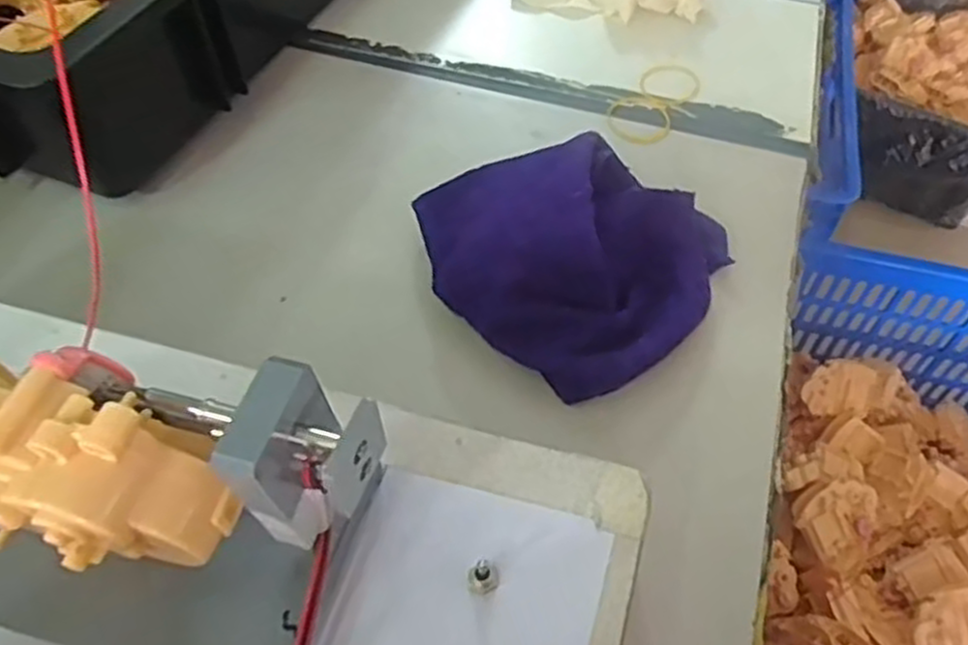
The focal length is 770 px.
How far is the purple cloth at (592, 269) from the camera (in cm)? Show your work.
Edge pixels: (468, 170), (675, 350)
Physical size ≈ 12.7 cm
Apparent size = √((675 − 468)² + (350 − 170)²) = 274 px
Depth = focal length × physical size / apparent size = 770 × 12.7 / 274 = 35.7 cm
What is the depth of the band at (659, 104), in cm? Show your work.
Edge pixels: (620, 139), (691, 69)
Physical size ≈ 5.9 cm
Apparent size = √((691 − 620)² + (139 − 69)²) = 100 px
Depth = focal length × physical size / apparent size = 770 × 5.9 / 100 = 45.4 cm
